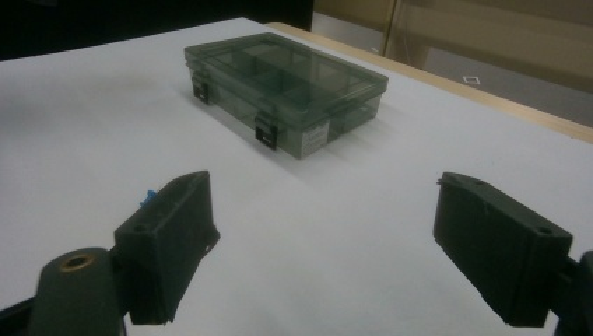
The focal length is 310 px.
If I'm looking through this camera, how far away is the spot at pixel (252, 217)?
23.0 cm

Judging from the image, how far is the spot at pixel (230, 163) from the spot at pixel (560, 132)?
40.5 cm

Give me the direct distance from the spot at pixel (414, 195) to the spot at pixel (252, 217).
13.6 cm

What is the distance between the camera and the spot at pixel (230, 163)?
27.6 cm

